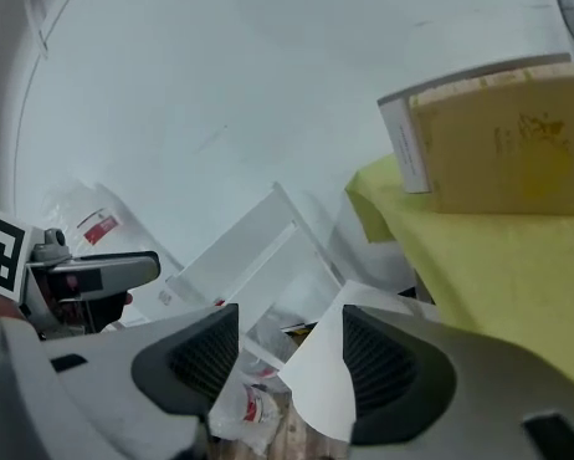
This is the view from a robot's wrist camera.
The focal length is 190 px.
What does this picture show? A gripper with black ribbed fingers is seen in front of a pale wall, with a brown box on a yellow-green cloth to the right and a white frame-like object and clear plastic packaging to the left.
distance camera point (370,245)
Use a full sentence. The scene depth at point (370,245) is 69.9 cm.
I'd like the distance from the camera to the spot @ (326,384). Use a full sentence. The distance from the camera to the spot @ (326,384) is 41.8 cm.
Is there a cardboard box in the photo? Yes
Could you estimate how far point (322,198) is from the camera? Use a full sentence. Point (322,198) is at a depth of 61.4 cm.
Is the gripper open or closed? Open
